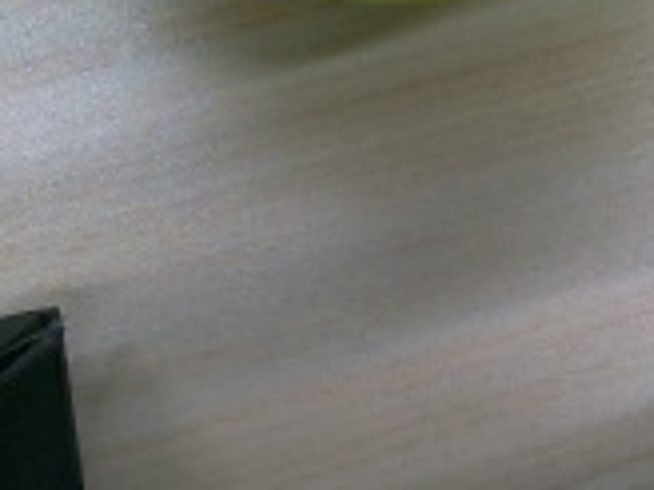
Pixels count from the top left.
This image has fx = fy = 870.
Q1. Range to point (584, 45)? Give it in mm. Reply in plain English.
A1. From where the picture was taken, point (584, 45) is about 100 mm away.

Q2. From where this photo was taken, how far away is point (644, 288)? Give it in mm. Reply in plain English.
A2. Seen from the camera, point (644, 288) lies at a depth of 96 mm.

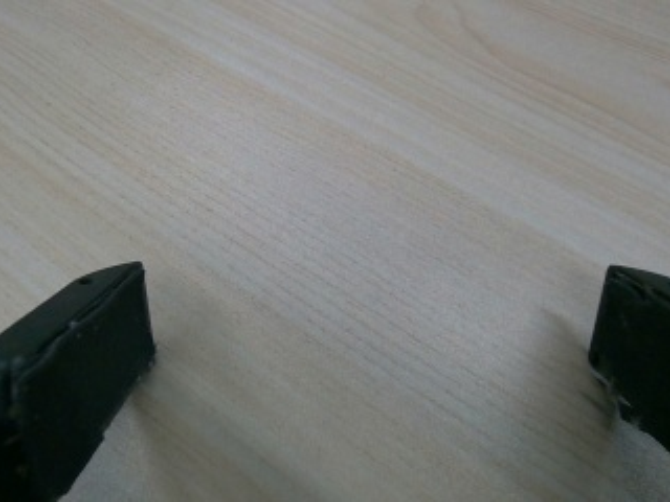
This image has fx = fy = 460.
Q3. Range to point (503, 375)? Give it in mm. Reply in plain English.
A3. From where the picture was taken, point (503, 375) is about 98 mm away.

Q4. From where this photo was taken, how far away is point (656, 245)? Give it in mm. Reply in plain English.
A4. Seen from the camera, point (656, 245) lies at a depth of 112 mm.

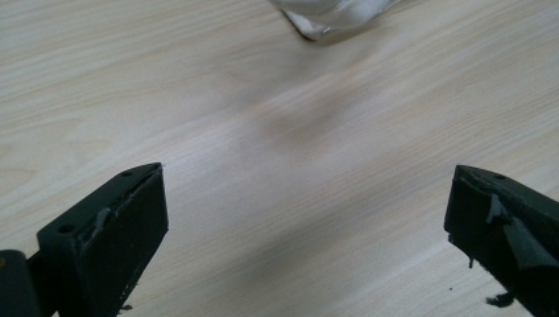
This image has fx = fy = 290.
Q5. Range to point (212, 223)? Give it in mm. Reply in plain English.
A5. From where the picture was taken, point (212, 223) is about 150 mm away.

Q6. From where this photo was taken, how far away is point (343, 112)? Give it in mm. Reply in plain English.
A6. Seen from the camera, point (343, 112) lies at a depth of 174 mm.

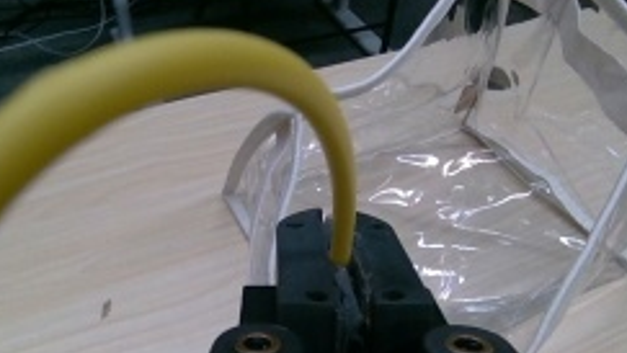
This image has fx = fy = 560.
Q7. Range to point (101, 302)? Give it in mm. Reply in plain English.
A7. From where the picture was taken, point (101, 302) is about 378 mm away.

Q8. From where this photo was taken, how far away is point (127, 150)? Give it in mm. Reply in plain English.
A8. Seen from the camera, point (127, 150) lies at a depth of 502 mm.

